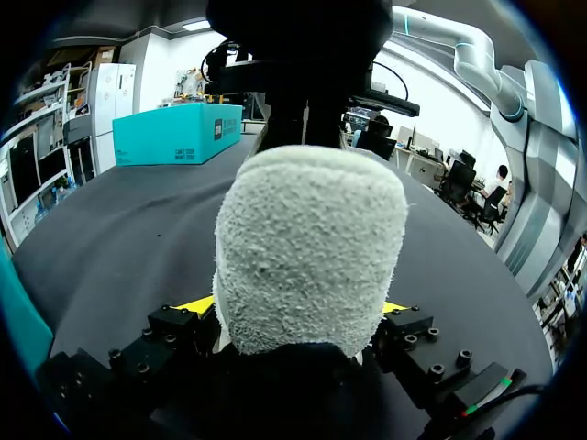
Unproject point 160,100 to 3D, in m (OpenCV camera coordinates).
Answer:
(-2.338, -2.223, 2.326)

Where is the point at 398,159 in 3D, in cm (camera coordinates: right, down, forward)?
(168.2, -103.7, 260.2)

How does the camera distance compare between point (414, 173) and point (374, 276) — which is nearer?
point (374, 276)

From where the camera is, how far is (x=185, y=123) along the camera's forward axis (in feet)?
1.07

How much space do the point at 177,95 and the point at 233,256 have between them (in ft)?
12.52

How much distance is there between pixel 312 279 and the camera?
5.2 centimetres

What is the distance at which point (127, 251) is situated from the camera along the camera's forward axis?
14.3cm

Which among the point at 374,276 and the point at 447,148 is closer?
the point at 374,276

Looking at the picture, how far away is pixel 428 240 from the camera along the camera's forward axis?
243mm

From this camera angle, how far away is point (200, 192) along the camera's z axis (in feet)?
0.88

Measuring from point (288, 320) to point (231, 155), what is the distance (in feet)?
1.62

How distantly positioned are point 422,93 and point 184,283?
4.18 m

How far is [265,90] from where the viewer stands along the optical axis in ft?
0.30

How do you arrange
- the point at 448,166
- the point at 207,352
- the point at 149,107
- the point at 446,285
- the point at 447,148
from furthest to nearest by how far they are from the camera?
the point at 447,148, the point at 448,166, the point at 149,107, the point at 446,285, the point at 207,352

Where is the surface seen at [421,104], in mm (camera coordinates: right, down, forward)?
(2410, -2247, 2472)

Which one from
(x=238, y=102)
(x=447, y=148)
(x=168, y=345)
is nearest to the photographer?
(x=168, y=345)

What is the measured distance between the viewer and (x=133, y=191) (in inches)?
9.78

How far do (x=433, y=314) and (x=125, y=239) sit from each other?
1.069 ft

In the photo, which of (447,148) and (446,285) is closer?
(446,285)

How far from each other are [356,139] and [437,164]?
5.943 ft

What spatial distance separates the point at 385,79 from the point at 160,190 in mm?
3682

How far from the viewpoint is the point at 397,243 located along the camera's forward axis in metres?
0.05

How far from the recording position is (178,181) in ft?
0.97
